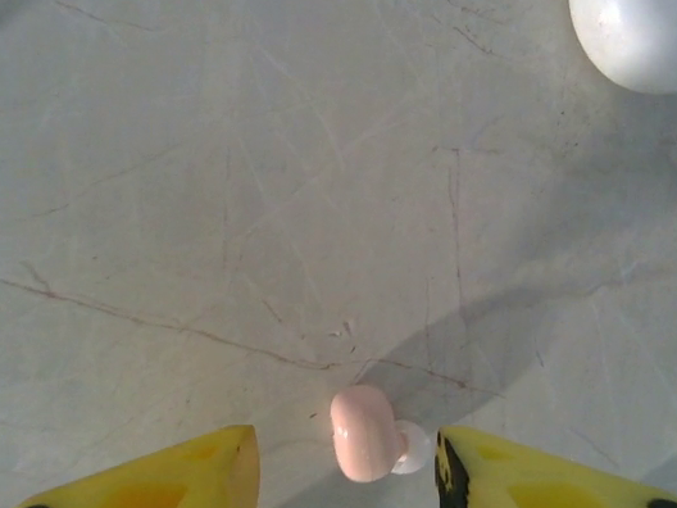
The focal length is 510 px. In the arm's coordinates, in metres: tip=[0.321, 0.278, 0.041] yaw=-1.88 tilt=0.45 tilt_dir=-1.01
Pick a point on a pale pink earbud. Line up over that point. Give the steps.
Pale pink earbud: pixel (375, 445)
Going straight down, the gripper lands at: (313, 401)
Offset right in the image ~ 0.012 m
Offset up in the image ~ -0.008 m
Image right, in the arm's axes = (cos(yaw), sin(yaw)) = (cos(-1.88), sin(-1.88)) = (-0.304, -0.953)
Image up, in the arm's axes = (-sin(yaw), cos(yaw)) = (0.953, -0.304)
Move = offset right * image right + offset up * image up = 0.012 * (-0.304, -0.953) + (-0.008) * (0.953, -0.304) = (-0.011, -0.009) m
Goal = tip + move = (0.321, 0.278) + (-0.011, -0.009) = (0.310, 0.269) m
Distance to move = sqrt((-0.011)**2 + (-0.009)**2) = 0.014 m
Lined up to begin with (within 0.02 m)? 0.014 < 0.02, so yes
